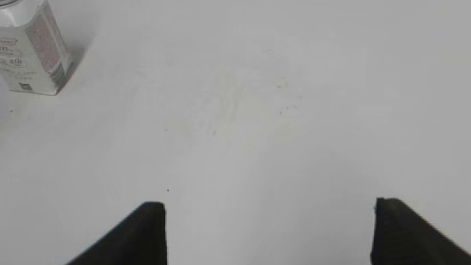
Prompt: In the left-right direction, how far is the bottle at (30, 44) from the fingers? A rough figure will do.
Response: Left 8 inches

